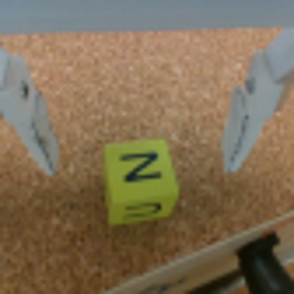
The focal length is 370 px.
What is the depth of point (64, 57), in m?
0.25
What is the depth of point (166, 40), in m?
0.27
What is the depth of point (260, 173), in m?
0.23
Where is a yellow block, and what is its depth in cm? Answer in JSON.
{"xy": [138, 183], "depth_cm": 18.0}
